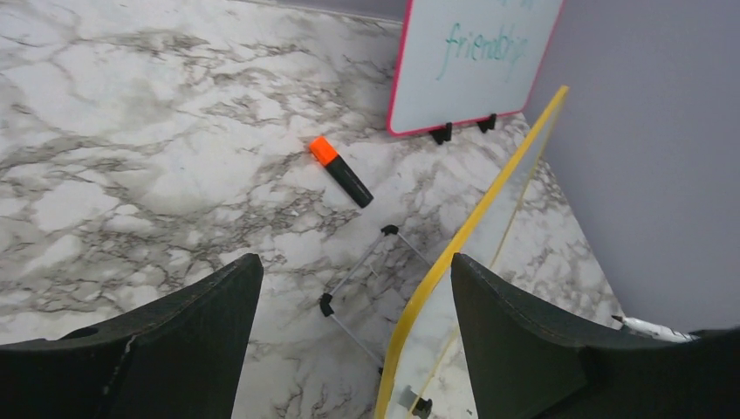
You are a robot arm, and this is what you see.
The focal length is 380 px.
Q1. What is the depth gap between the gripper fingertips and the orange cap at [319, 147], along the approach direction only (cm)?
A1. Estimated 28.3 cm.

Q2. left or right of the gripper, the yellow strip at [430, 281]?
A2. Right, I think.

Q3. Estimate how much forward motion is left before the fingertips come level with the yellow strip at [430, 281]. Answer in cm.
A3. Roughly 0.6 cm ahead of the tips.

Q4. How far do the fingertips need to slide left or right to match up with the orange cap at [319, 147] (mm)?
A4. About 57 mm to the left, I think.

